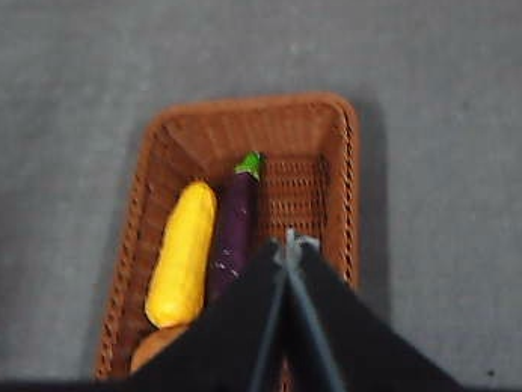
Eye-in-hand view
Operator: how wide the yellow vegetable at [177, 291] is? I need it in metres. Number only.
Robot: 0.040
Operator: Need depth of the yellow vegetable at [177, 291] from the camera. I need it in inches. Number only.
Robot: 20.7
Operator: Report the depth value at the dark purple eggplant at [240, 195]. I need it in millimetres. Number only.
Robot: 577
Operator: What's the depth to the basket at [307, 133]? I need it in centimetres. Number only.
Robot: 61.3
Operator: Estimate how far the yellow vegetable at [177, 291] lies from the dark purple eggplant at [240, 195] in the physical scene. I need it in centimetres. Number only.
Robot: 9.7
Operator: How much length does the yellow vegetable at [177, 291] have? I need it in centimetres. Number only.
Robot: 12.5
